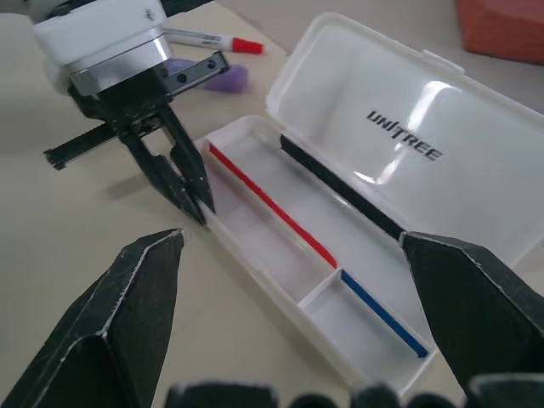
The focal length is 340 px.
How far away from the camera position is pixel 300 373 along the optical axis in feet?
0.552

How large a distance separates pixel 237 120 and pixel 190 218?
0.093 meters

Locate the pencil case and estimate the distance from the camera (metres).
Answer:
[340,212], 0.228 metres

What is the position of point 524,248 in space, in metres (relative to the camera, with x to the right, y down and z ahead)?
(0.134, 0.024, 0.175)

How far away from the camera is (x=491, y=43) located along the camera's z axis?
0.352 metres

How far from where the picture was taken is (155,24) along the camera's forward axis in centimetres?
14.7

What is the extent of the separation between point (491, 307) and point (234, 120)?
9.89 inches

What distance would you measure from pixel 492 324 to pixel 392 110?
17.1cm

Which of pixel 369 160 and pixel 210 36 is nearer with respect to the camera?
pixel 369 160

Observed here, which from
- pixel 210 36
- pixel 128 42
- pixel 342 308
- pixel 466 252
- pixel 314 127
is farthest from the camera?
pixel 210 36

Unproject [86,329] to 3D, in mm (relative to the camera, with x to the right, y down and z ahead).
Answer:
(-31, 21, 57)

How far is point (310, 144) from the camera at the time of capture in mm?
246

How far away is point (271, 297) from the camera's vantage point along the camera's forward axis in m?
0.191

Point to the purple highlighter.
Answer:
[226, 78]

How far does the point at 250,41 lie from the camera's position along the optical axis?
0.347 m

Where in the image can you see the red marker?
(208, 37)

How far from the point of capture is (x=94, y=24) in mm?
137

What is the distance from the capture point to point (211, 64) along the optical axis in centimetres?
20.4

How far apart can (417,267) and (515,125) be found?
13.5cm

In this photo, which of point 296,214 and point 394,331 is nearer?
point 394,331
